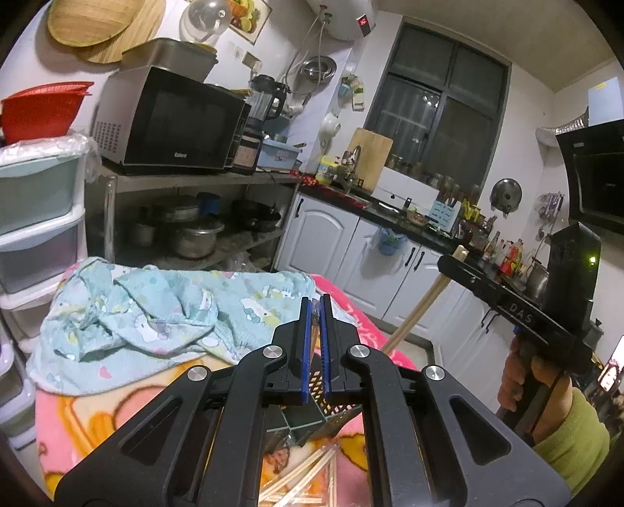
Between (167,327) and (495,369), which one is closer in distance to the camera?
(167,327)

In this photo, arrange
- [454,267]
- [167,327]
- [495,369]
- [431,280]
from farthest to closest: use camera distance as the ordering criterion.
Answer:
[431,280], [495,369], [167,327], [454,267]

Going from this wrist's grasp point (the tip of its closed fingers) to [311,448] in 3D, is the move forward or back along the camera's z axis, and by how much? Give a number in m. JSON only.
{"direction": "forward", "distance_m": 0.146}

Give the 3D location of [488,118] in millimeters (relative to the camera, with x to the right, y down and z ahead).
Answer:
(1572, -1152, 1460)

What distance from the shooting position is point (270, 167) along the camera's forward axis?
3.934 feet

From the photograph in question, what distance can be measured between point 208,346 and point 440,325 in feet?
4.983

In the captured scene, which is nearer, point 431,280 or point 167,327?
point 167,327

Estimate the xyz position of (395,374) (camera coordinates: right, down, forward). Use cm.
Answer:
(2.7, 4.0, 6.6)

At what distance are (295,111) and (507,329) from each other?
5.335 ft

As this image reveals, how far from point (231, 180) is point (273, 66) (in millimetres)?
956

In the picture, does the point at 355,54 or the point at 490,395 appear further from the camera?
the point at 355,54

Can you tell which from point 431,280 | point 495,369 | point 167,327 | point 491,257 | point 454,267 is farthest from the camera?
point 491,257

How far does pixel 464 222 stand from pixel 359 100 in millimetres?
1311

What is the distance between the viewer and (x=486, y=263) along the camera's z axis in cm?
142.3

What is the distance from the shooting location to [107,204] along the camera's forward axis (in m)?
0.403

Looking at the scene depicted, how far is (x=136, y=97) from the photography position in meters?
0.367

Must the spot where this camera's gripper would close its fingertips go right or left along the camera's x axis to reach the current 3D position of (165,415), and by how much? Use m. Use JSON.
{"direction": "left", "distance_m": 0.043}

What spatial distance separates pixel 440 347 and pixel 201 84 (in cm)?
178.7

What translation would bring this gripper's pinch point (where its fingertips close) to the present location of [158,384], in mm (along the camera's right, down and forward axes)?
(-242, 180, 147)

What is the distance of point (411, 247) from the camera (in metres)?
1.354

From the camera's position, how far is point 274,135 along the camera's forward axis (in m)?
1.188

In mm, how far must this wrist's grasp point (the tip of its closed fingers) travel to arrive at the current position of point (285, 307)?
447

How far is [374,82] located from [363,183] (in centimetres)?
92.1

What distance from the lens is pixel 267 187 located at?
1549 mm

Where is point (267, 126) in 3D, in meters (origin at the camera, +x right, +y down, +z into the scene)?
(-0.244, -0.677, 1.194)

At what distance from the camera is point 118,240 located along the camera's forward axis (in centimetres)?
68.6

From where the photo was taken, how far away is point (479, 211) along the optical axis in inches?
61.16
